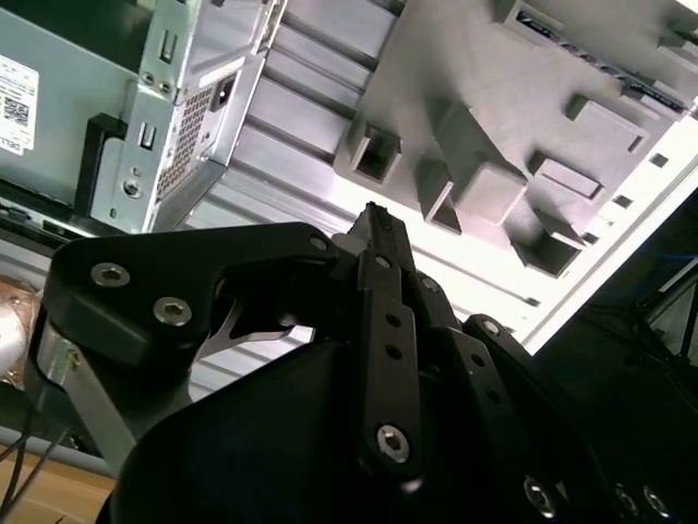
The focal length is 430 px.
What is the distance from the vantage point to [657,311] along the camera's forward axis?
4.002 feet

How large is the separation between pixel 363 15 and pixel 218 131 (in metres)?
0.136

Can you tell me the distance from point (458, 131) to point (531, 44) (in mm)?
83

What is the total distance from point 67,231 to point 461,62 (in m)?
0.270

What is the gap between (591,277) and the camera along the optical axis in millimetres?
399

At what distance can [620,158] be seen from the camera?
33.3 centimetres

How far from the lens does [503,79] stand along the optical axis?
309mm

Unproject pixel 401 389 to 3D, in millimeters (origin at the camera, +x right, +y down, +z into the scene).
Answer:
(10, 23, 78)

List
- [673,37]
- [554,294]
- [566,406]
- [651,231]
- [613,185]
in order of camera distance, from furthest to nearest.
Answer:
[554,294] > [651,231] > [613,185] > [673,37] > [566,406]

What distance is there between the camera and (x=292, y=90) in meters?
0.328

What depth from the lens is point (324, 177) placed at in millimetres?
362

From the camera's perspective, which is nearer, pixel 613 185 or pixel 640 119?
pixel 640 119

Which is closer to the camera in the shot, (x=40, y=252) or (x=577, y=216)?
(x=40, y=252)

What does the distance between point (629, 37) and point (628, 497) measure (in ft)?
1.049

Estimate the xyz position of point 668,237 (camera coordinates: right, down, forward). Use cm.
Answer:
(91.0, -6.0, 121.4)

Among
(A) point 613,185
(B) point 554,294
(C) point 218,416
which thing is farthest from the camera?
(B) point 554,294

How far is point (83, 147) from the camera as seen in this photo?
18.4 centimetres

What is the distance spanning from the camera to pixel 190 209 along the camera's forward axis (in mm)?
286

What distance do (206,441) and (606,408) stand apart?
182.5 cm

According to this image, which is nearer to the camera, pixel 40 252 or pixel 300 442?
pixel 300 442

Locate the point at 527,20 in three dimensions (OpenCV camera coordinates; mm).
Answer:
(112, -149, 268)

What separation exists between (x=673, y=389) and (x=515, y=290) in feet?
4.805

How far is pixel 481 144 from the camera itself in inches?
9.16
